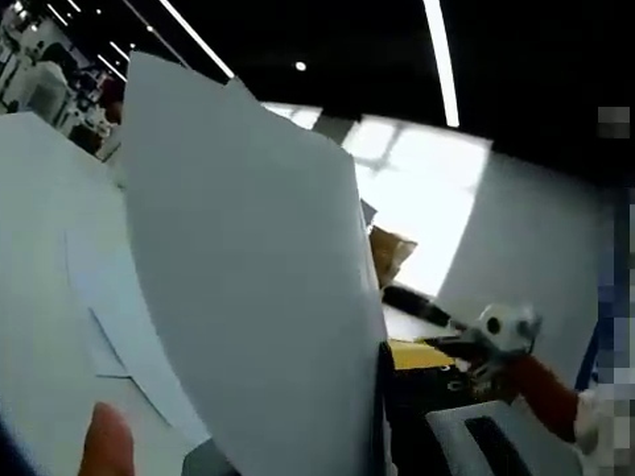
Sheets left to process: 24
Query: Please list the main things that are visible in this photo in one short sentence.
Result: The photo shows a large sheet-like panel, a flat pale surface, a brown object, a mechanical arm-like device, a bright window area and ceiling lights.
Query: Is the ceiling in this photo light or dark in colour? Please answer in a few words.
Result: It is dark.
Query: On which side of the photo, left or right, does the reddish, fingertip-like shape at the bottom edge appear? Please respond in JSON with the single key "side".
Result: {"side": "left"}
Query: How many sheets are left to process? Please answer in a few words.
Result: 24 sheets
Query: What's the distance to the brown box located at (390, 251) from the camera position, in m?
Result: Around 1.78m.
